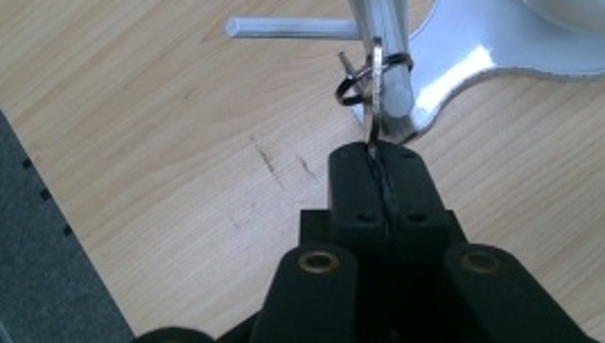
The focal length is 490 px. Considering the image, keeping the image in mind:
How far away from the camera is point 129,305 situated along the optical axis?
1.133 ft

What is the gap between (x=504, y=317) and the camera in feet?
0.198

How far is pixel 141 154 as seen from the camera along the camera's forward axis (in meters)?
0.352

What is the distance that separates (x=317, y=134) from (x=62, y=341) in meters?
0.949

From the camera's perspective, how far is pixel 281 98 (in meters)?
0.334

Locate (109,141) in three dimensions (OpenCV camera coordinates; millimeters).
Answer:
(-139, -22, 358)

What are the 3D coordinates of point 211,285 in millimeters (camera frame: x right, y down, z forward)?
(-61, 77, 335)

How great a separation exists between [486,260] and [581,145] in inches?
10.36

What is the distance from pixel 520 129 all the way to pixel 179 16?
0.810 ft

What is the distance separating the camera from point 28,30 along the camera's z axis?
0.378 m

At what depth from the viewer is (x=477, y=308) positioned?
62 mm

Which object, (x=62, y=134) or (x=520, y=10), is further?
(x=62, y=134)

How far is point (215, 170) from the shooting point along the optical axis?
0.340 m

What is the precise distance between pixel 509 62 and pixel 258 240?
0.644 ft

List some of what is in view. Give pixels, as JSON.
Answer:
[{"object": "peg", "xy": [391, 48]}]

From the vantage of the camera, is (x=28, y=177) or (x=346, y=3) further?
(x=28, y=177)

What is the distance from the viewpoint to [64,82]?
36.9 cm

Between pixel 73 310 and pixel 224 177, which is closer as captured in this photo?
pixel 224 177
